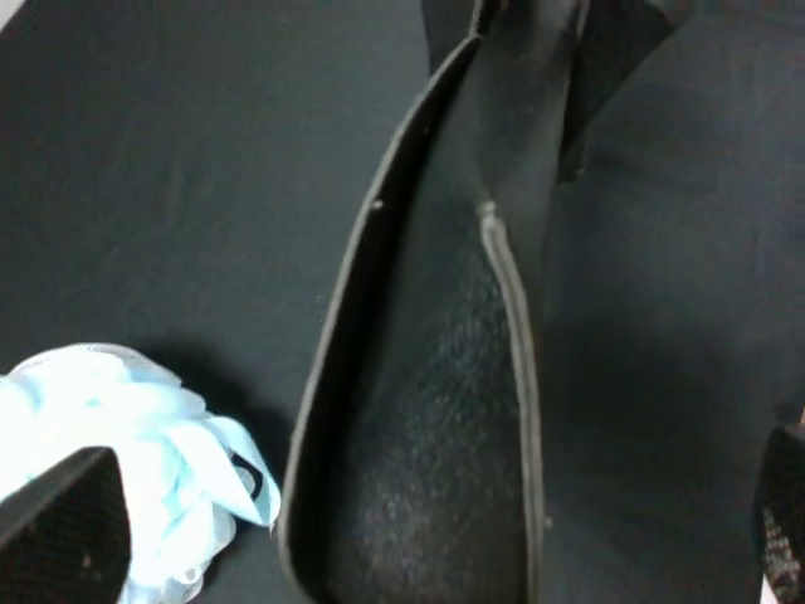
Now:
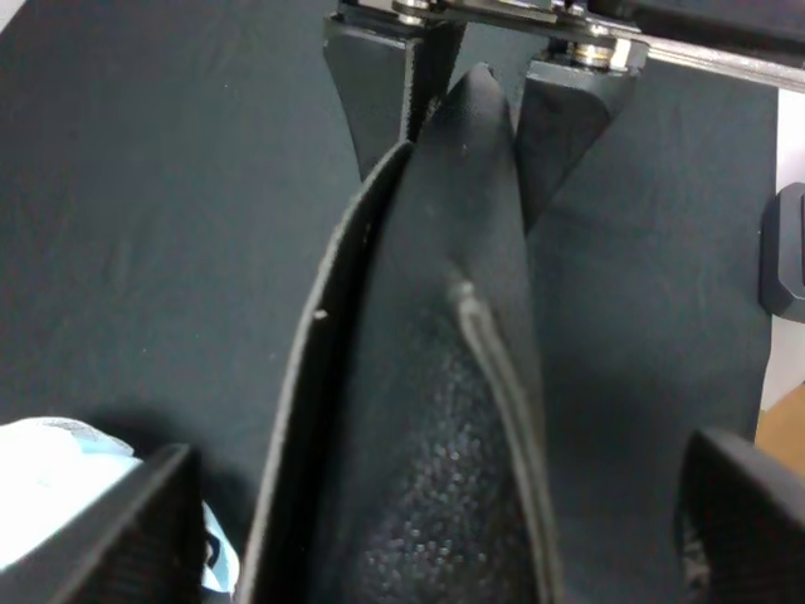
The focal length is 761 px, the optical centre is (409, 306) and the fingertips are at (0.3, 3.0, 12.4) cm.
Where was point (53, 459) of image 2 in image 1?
[103, 384]
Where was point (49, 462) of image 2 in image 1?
[99, 386]
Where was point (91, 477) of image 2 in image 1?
[138, 403]
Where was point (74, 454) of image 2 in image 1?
[123, 381]
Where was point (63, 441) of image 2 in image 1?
[112, 366]
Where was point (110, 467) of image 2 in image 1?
[159, 397]
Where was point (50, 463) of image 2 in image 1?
[101, 388]
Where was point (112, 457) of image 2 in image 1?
[161, 387]
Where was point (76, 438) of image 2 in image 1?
[125, 366]
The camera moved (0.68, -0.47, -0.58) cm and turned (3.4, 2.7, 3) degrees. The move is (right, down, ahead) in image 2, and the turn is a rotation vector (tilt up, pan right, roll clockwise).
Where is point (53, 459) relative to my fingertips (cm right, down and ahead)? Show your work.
Same point in image 1: (103, 384)
Lens distortion: small, but the shift is too small to rely on once the turn is undone
Estimated depth ≈ 33.0 cm
Right of the camera = (x − centre x) × depth / focal length = (53 − 409) × 33.0 / 761 = -15.4 cm
Down from the camera = (y − centre y) × depth / focal length = (459 − 306) × 33.0 / 761 = 6.6 cm
Offset = (right, down, depth) − fingertips = (-15.4, 6.6, 33.0) − (0.3, 3.0, 12.4) = (-15.7, 3.6, 20.6) cm
Between the fingers? no
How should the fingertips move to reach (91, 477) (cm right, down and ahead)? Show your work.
Same point in image 1: (138, 403)
Lens distortion: small
Without the rotation = (138, 403) rotated by (-3.4, -2.7, -3) degrees = (101, 467)
Parallax in x = 101 − 91 = 10 px
Pixels from centre = 101 − 409 = -308 px
Depth = (focal length × move right − pixels from centre × move ahead) / parallax = (761 × 0.68 − (-308) × (-0.58)) / 10 = (517.48 − 178.64) / 10 = 338.84 / 10 = 33.9 cm
Right of the camera ≈ -14.0 cm
Down from the camera ≈ 7.5 cm
Offset = (right, down, depth) − fingertips = (-14.0, 7.5, 33.9) − (0.3, 3.0, 12.4) = (-14.3, 4.5, 21.5) cm
Between the fingers? no
